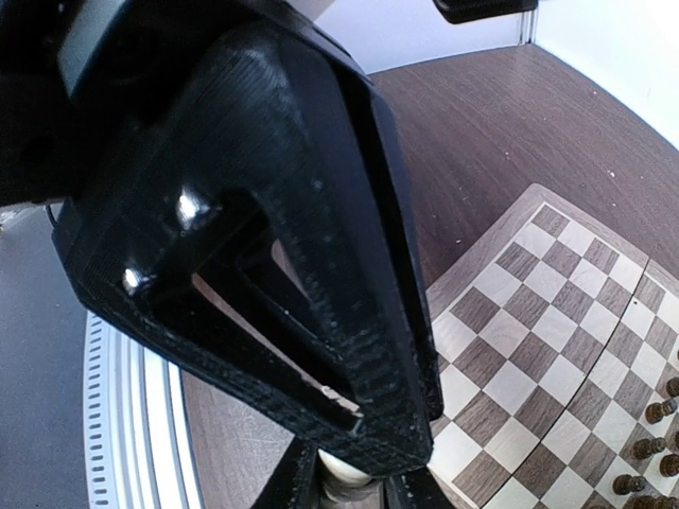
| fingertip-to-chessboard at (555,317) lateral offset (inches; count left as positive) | -6 |
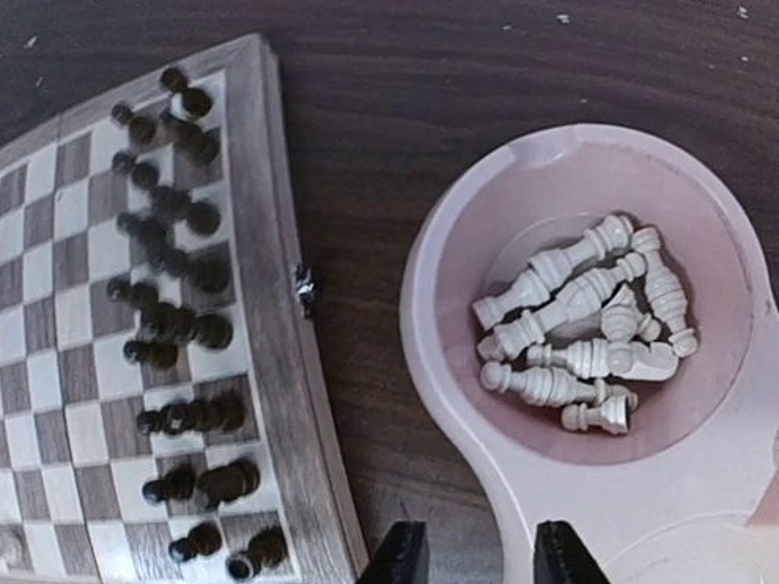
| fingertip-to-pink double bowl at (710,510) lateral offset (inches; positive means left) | -3 |
